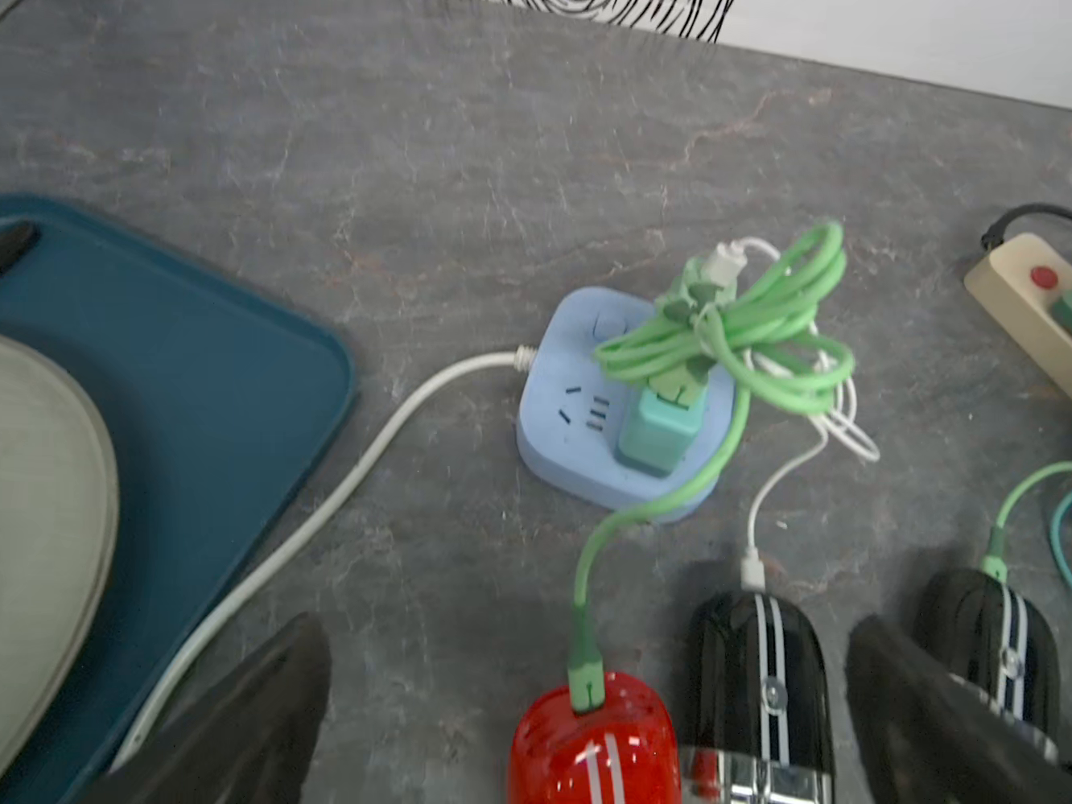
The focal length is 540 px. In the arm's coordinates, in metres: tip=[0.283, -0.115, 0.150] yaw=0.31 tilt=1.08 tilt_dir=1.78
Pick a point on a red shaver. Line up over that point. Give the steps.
Red shaver: at (591, 745)
Going straight down, the gripper lands at: (517, 684)
Gap right in the image ≈ 0.019 m
Gap up in the image ≈ -0.017 m
Image right, in the arm's axes = (cos(yaw), sin(yaw)) = (cos(0.31), sin(0.31)) = (0.952, 0.305)
Image up, in the arm's axes = (-sin(yaw), cos(yaw)) = (-0.305, 0.952)
Move = gap right × image right + gap up × image up = 0.019 × (0.952, 0.305) + (-0.017) × (-0.305, 0.952) = (0.023, -0.010) m
New position = tip + move = (0.283, -0.115) + (0.023, -0.010) = (0.306, -0.125) m
Length of the move = √(0.023² + (-0.010)²) = 0.025 m
Already lined up (within 0.02 m)? 0.025 ≥ 0.02, so no
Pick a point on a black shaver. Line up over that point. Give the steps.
Black shaver: at (753, 675)
Going straight down, the gripper lands at: (517, 684)
Gap right in the image ≈ 0.087 m
Gap up in the image ≈ 0.002 m
Image right, in the arm's axes = (cos(yaw), sin(yaw)) = (cos(0.31), sin(0.31)) = (0.952, 0.305)
Image up, in the arm's axes = (-sin(yaw), cos(yaw)) = (-0.305, 0.952)
Move = gap right × image right + gap up × image up = 0.087 × (0.952, 0.305) + 0.002 × (-0.305, 0.952) = (0.082, 0.028) m
New position = tip + move = (0.283, -0.115) + (0.082, 0.028) = (0.365, -0.087) m
Length of the move = √(0.082² + 0.028²) = 0.087 m
Already lined up (within 0.02 m)? 0.087 ≥ 0.02, so no
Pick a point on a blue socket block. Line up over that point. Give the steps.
Blue socket block: at (559, 373)
Going straight down, the gripper lands at: (517, 684)
Gap right in the image ≈ 0.009 m
Gap up in the image ≈ 0.116 m
Image right, in the arm's axes = (cos(yaw), sin(yaw)) = (cos(0.31), sin(0.31)) = (0.952, 0.305)
Image up, in the arm's axes = (-sin(yaw), cos(yaw)) = (-0.305, 0.952)
Move = gap right × image right + gap up × image up = 0.009 × (0.952, 0.305) + 0.116 × (-0.305, 0.952) = (-0.027, 0.113) m
New position = tip + move = (0.283, -0.115) + (-0.027, 0.113) = (0.256, -0.002) m
Length of the move = √((-0.027)² + 0.113²) = 0.116 m
Already lined up (within 0.02 m)? 0.116 ≥ 0.02, so no
